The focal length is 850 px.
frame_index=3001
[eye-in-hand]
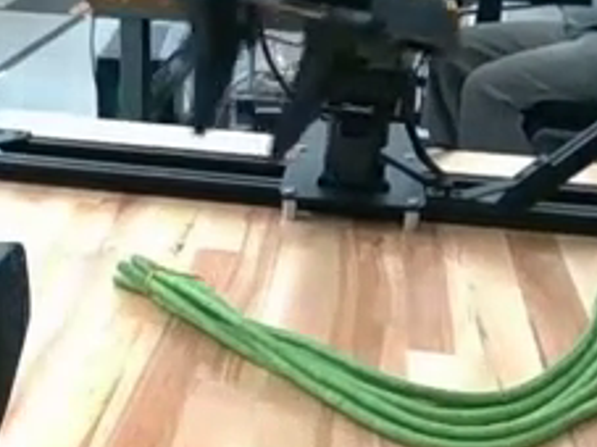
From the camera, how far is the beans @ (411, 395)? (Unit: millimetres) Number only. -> 518
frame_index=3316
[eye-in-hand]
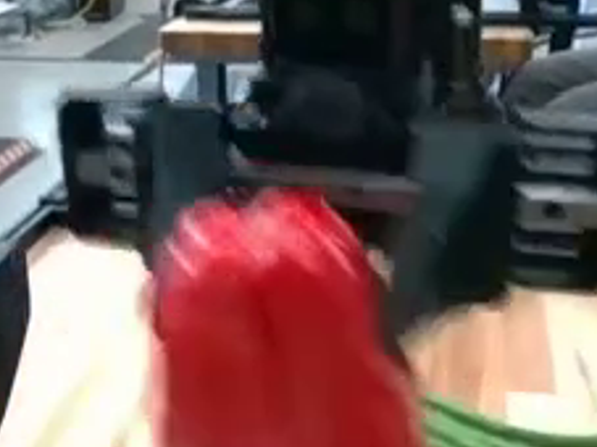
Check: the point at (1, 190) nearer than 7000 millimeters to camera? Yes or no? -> yes
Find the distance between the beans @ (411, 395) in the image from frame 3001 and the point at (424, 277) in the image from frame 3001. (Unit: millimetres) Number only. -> 157
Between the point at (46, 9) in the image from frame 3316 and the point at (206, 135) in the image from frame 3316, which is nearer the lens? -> point at (206, 135) in the image from frame 3316
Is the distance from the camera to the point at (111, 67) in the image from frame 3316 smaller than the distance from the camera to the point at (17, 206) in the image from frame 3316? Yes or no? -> no
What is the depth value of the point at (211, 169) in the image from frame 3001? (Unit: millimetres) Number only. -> 799
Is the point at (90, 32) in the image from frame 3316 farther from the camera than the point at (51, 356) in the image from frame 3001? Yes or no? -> yes
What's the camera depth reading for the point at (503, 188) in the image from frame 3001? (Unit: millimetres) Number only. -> 740
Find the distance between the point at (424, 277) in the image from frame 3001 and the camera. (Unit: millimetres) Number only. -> 660
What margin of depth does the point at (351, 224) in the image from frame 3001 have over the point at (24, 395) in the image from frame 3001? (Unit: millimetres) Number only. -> 223
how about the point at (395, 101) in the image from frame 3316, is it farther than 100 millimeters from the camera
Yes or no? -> yes
